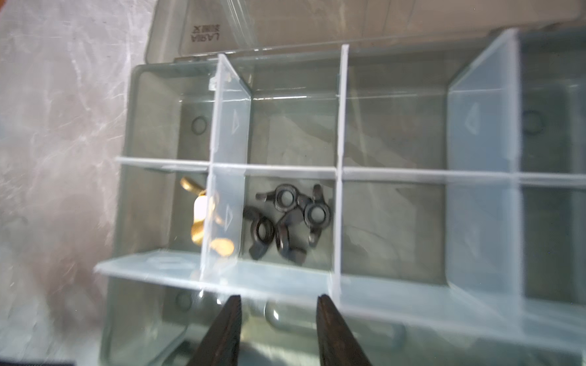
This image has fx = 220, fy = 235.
the long divider at (x=278, y=282) distance to camera ... 131 mm
nearer of the point at (x=535, y=130) and the point at (x=229, y=13) ... the point at (x=535, y=130)
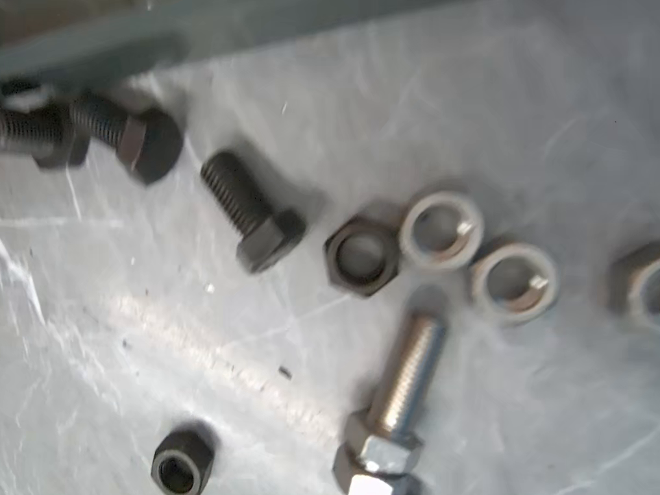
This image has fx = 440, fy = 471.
the lone black nut at (x=184, y=461) distance to camera ... 168 mm
nearer of the point at (x=69, y=486) and the point at (x=449, y=139) ... the point at (x=449, y=139)
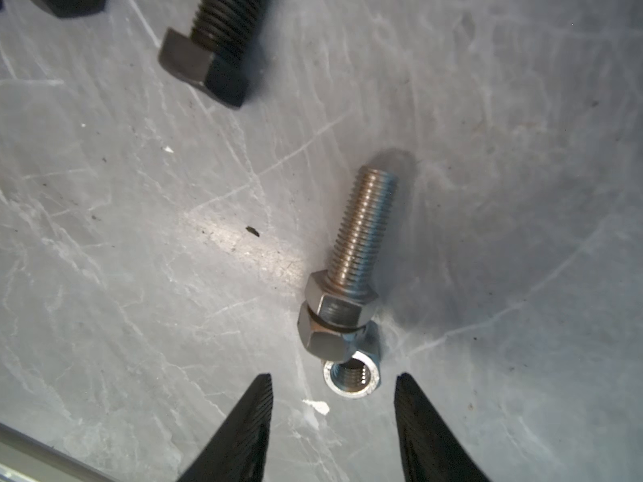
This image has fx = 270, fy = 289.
the loose silver nut at (x=352, y=378) distance to camera ... 115 mm
nearer of the point at (x=181, y=302) and the long silver screw at (x=363, y=233) ... the long silver screw at (x=363, y=233)
